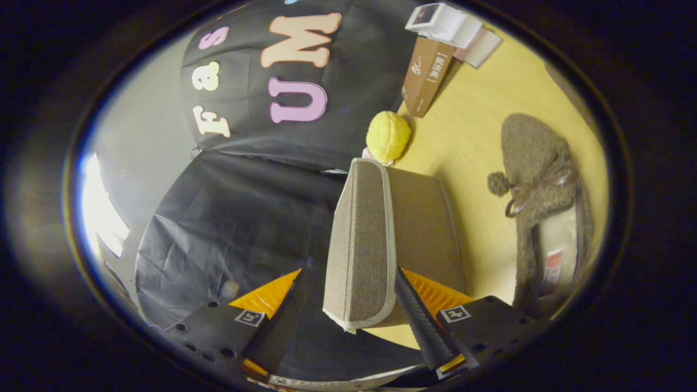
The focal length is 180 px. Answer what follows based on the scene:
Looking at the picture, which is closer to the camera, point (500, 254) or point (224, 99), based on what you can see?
point (500, 254)

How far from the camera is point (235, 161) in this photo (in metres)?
0.98

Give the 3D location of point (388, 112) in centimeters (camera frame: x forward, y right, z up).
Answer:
(46.3, 10.9, 31.1)

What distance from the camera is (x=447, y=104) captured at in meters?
0.29

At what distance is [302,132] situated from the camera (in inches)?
35.45

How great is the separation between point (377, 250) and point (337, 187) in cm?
87.0

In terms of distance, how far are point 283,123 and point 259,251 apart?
77.3cm

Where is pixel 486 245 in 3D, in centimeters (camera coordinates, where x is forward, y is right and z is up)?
(19.5, 18.9, -7.0)

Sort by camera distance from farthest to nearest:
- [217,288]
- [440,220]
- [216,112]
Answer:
[216,112] > [217,288] > [440,220]

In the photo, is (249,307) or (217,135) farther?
(217,135)

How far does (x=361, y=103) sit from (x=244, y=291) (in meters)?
1.13

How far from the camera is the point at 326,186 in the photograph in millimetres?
1022

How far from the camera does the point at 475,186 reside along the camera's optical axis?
0.24 metres

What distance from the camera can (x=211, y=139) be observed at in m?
0.90

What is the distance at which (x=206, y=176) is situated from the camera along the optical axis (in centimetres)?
87.1

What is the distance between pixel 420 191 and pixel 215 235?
94.6 cm

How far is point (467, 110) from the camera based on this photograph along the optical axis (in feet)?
0.79

